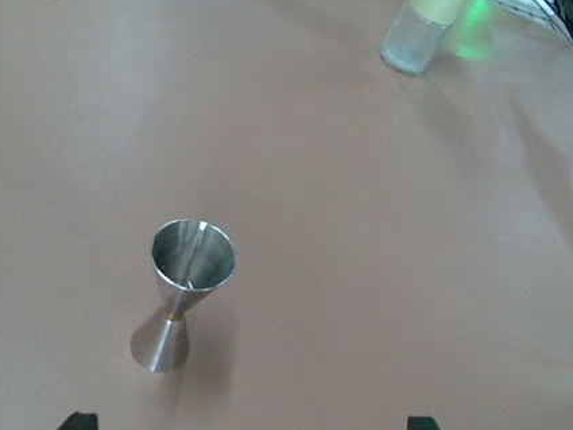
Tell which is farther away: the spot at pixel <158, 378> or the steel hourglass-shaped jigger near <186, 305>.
the spot at pixel <158, 378>
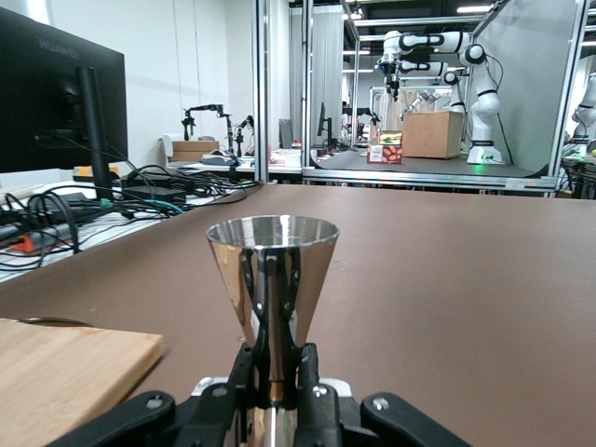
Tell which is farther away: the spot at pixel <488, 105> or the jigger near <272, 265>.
the spot at pixel <488, 105>
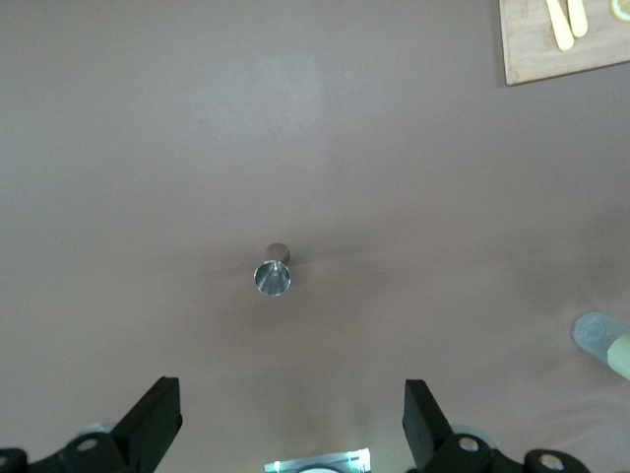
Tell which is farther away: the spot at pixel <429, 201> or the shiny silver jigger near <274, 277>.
the spot at pixel <429, 201>
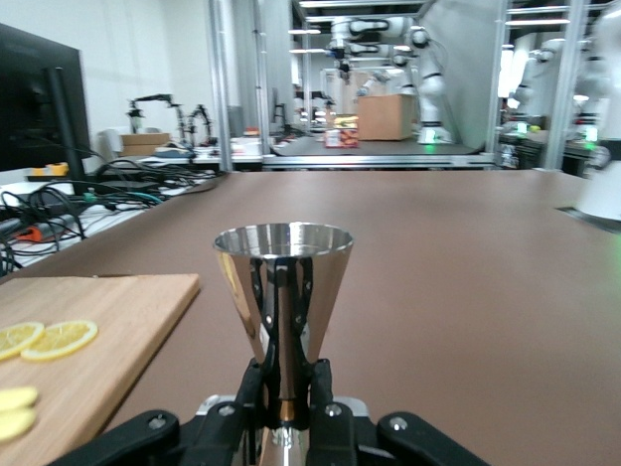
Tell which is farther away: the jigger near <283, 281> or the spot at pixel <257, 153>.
the spot at pixel <257, 153>
